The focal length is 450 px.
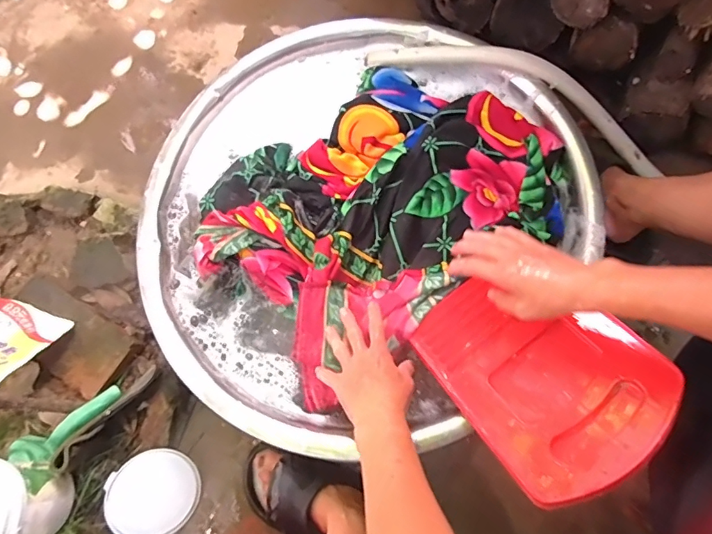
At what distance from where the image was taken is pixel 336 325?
612 mm

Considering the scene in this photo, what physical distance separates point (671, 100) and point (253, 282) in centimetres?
70.9

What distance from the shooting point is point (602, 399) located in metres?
0.47

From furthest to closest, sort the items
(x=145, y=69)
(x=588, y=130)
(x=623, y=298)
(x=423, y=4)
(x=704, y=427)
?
(x=145, y=69) > (x=423, y=4) > (x=588, y=130) > (x=704, y=427) > (x=623, y=298)

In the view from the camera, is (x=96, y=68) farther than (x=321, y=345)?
Yes

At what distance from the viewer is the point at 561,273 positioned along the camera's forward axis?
453mm

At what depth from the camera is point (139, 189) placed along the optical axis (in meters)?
0.88

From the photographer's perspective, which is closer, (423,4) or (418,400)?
(418,400)

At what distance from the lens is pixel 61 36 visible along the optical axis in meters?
0.99

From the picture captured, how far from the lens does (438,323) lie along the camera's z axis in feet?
1.86

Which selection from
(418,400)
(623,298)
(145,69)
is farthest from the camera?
(145,69)

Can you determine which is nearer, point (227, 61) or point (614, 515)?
point (614, 515)

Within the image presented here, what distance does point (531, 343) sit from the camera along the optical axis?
51.6cm

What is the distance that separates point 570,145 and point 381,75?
0.983ft

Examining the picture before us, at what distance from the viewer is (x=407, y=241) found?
2.018 ft

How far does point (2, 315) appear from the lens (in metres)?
0.74

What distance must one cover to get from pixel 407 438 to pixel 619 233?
1.617 feet

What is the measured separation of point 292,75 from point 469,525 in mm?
735

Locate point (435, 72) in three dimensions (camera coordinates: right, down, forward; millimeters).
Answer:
(128, -313, 695)

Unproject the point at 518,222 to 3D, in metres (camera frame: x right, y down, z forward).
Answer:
(0.225, -0.062, 0.605)

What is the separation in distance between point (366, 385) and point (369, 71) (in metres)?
0.49

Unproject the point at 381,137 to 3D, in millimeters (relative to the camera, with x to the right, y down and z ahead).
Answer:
(38, -191, 648)

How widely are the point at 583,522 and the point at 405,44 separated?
2.529 feet
